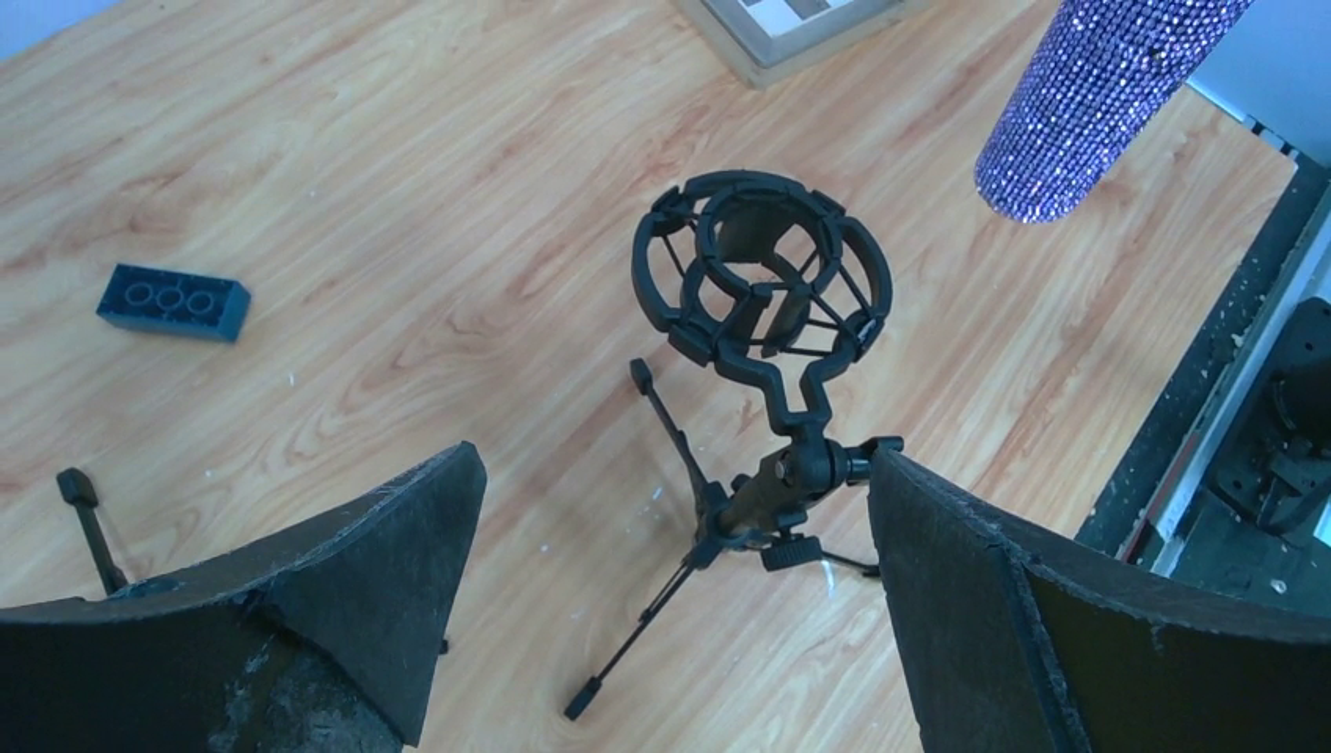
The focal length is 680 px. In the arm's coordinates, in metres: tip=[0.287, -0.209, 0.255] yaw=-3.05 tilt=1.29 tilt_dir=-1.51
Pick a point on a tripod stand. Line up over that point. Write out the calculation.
Tripod stand: at (788, 479)
Spot straight below the gripper: (624, 584)
Gap right in the image ≈ 0.043 m
Gap up in the image ≈ 0.013 m
Image right, in the arm's axes = (cos(yaw), sin(yaw)) = (cos(-3.05), sin(-3.05)) = (-0.996, -0.091)
Image up, in the arm's axes = (-sin(yaw), cos(yaw)) = (0.091, -0.996)
Move = gap right × image right + gap up × image up = 0.043 × (-0.996, -0.091) + 0.013 × (0.091, -0.996) = (-0.042, -0.017) m
Goal = tip + move = (0.287, -0.209) + (-0.042, -0.017) = (0.245, -0.226) m
Length of the move = √((-0.042)² + (-0.017)²) = 0.045 m
Already lined up (within 0.02 m)? 0.045 ≥ 0.02, so no
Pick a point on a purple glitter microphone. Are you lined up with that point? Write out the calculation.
Purple glitter microphone: at (1121, 50)
Spot straight below the gripper: (624, 584)
Gap right in the image ≈ 0.111 m
Gap up in the image ≈ 0.103 m
Image right, in the arm's axes = (cos(yaw), sin(yaw)) = (cos(-3.05), sin(-3.05)) = (-0.996, -0.091)
Image up, in the arm's axes = (-sin(yaw), cos(yaw)) = (0.091, -0.996)
Move = gap right × image right + gap up × image up = 0.111 × (-0.996, -0.091) + 0.103 × (0.091, -0.996) = (-0.101, -0.113) m
Goal = tip + move = (0.287, -0.209) + (-0.101, -0.113) = (0.186, -0.322) m
Length of the move = √((-0.101)² + (-0.113)²) = 0.152 m
Lined up (within 0.02 m)? 0.152 ≥ 0.02, so no
